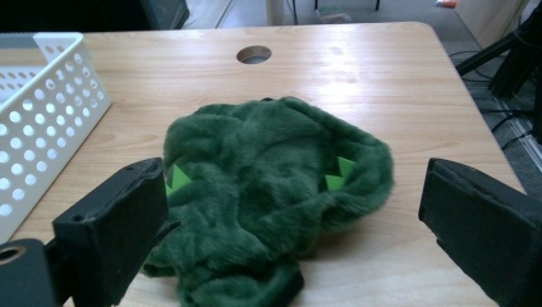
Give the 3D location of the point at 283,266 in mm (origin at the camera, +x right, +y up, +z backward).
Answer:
(8, -69, -169)

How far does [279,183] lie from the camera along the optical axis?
0.645 ft

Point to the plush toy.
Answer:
(269, 173)

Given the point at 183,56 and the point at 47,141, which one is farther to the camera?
the point at 183,56

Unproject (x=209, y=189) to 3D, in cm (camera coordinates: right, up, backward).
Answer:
(-4.3, -2.6, -19.6)

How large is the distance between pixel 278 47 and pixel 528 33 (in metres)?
1.22

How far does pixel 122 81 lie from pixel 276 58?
21.2cm

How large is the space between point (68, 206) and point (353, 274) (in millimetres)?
247

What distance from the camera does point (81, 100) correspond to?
0.29 m

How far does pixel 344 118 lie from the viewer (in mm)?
290

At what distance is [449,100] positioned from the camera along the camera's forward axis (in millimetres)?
294

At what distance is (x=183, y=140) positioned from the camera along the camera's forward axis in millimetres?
219

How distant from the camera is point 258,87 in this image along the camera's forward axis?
1.110ft

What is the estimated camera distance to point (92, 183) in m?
0.26

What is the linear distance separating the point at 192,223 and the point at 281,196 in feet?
0.20

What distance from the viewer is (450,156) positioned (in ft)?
0.81

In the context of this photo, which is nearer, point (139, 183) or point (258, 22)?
point (139, 183)

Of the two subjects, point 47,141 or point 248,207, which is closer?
point 248,207
